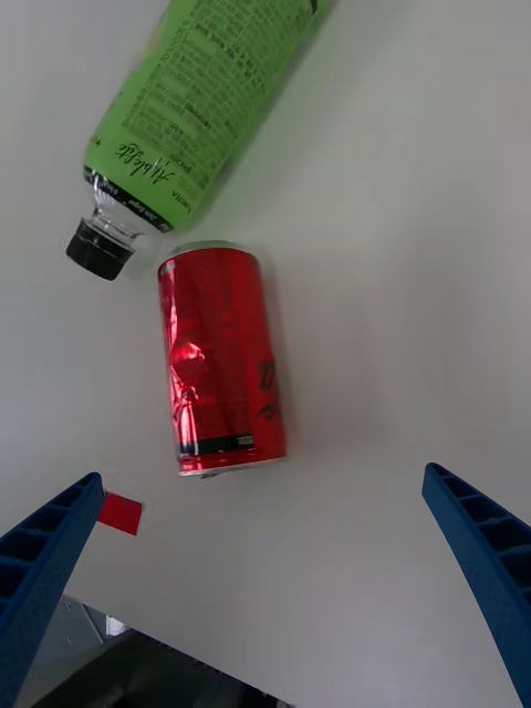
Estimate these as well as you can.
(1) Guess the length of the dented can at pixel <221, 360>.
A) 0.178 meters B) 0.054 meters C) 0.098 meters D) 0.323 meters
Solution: C
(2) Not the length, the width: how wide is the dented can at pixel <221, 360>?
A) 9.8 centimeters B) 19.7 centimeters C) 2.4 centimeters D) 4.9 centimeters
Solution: D
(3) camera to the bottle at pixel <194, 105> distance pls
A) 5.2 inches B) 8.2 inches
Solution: B
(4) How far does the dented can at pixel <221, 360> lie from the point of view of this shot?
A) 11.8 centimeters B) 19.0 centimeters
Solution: B
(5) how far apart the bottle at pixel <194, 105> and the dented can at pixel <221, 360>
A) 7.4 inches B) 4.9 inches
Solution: B
